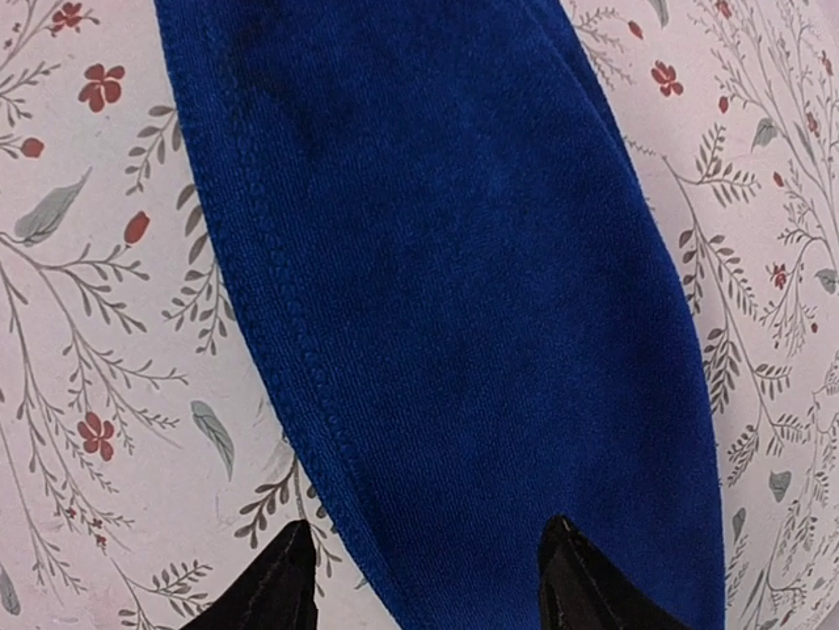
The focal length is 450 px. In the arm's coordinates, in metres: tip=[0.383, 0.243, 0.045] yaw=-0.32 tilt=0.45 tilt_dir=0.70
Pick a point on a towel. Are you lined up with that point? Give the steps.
Towel: pixel (459, 289)
Where the gripper would land: (401, 486)
Offset right in the image: about 0.019 m
Offset up in the image: about 0.057 m
Image right, in the arm's axes = (cos(yaw), sin(yaw)) = (cos(-0.32), sin(-0.32)) = (0.949, -0.315)
Image up, in the arm's axes = (-sin(yaw), cos(yaw)) = (0.315, 0.949)
Move = offset right * image right + offset up * image up = 0.019 * (0.949, -0.315) + 0.057 * (0.315, 0.949) = (0.036, 0.048) m
Goal = tip + move = (0.383, 0.243) + (0.036, 0.048) = (0.419, 0.291) m
Distance to move = sqrt(0.036^2 + 0.048^2) = 0.060 m
Lined up (within 0.02 m)? 0.060 >= 0.02, so no
